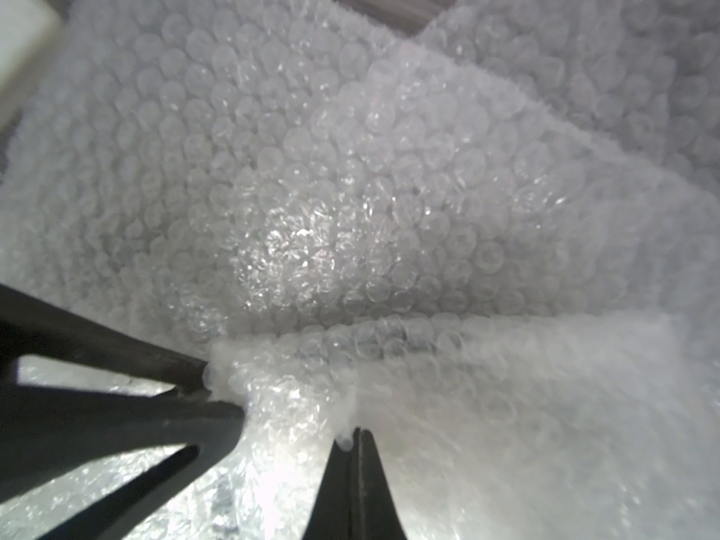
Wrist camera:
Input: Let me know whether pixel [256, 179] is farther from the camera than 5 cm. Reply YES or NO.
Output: YES
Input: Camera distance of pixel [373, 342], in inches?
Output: Depth: 4.3 in.
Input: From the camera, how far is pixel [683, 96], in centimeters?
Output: I'd say 9.4 cm.
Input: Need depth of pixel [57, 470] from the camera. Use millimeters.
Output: 61 mm, roughly.
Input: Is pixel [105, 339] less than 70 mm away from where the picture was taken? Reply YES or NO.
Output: NO
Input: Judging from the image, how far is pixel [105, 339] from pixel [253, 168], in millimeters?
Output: approx 71 mm
